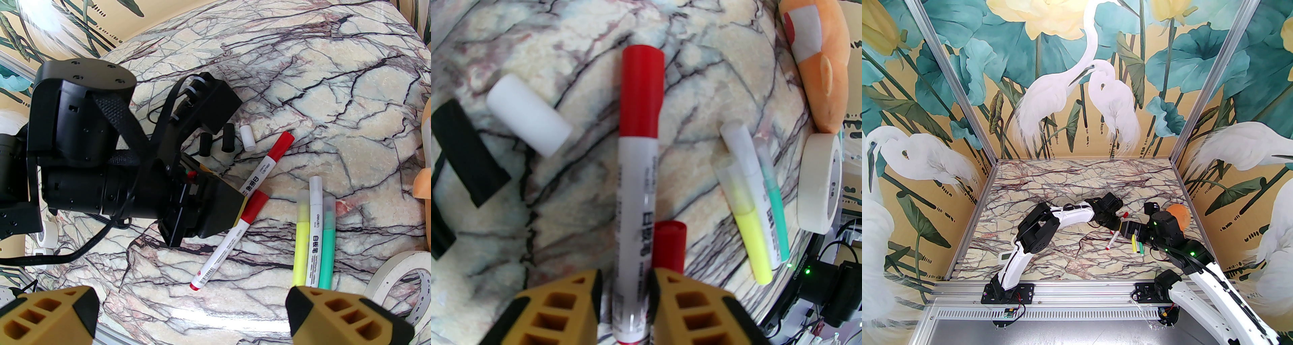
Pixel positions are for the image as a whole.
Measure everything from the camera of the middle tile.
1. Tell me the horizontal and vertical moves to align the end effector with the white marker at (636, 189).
9 millimeters right and 38 millimeters up in the end effector's frame.
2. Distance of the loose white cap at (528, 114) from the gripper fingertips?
That's about 72 millimeters.
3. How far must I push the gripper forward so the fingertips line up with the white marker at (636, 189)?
8 millimeters in the pointing direction.
